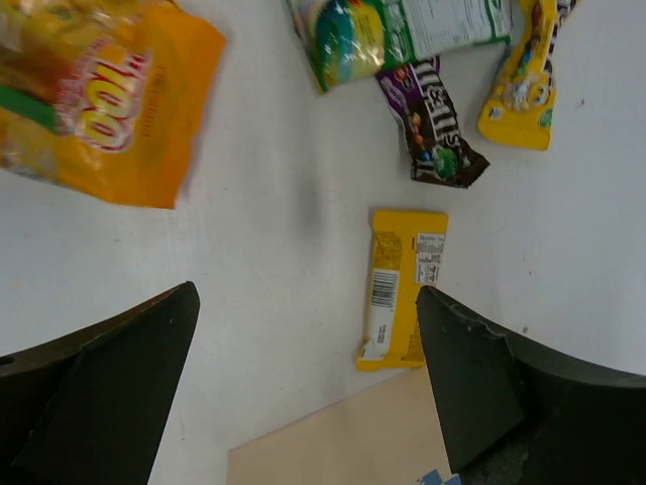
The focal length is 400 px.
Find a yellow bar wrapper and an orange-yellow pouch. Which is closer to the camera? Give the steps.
Yellow bar wrapper: pixel (409, 237), depth ≈ 32.9 cm
Orange-yellow pouch: pixel (131, 80), depth ≈ 22.7 cm
Compare the depths: 22.7 < 32.9
Closer to the camera: orange-yellow pouch
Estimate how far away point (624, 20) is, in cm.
32.4
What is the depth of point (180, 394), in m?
0.342
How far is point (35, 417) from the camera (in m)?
0.065
